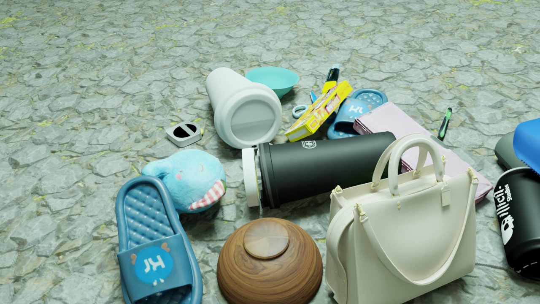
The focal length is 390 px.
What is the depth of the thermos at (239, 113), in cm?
79.2
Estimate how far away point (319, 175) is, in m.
0.556
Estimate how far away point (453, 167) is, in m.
0.626
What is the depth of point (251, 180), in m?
0.612
